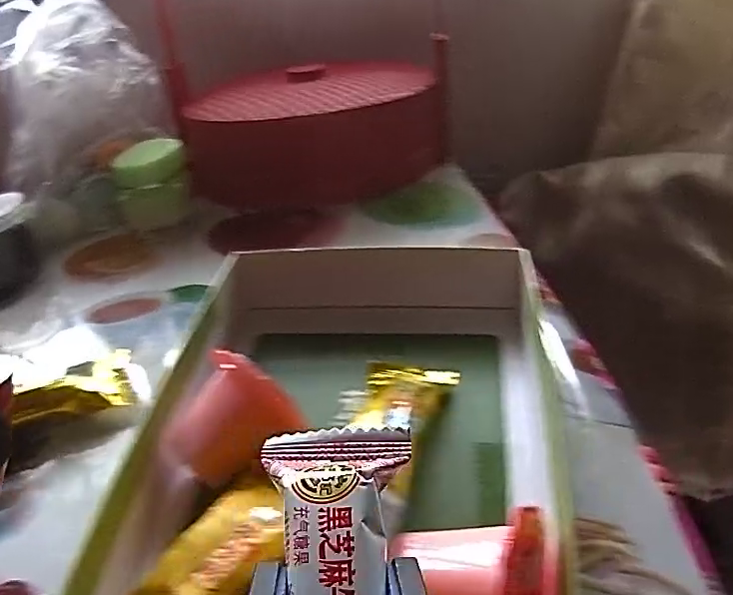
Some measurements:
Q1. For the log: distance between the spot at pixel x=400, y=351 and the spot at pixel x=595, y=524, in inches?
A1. roughly 4.9 inches

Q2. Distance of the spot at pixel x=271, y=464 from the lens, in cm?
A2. It's roughly 12.6 centimetres from the lens.

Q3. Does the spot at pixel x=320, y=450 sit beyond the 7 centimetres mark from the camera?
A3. Yes.

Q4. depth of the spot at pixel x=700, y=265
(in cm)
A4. Approximately 50.6 centimetres.

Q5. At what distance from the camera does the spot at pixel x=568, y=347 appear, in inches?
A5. Around 11.3 inches.

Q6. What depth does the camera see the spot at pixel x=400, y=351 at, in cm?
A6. Depth: 28.9 centimetres.

